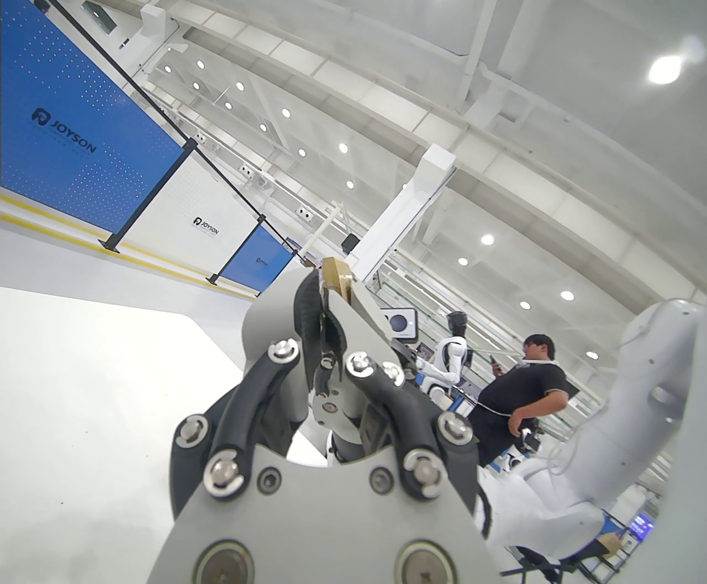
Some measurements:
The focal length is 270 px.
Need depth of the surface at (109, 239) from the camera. about 2.11 m
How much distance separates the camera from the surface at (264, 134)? about 6.04 m
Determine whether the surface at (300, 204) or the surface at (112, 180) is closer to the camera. the surface at (112, 180)
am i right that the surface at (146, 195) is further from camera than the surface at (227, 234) no
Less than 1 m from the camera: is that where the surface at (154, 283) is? no
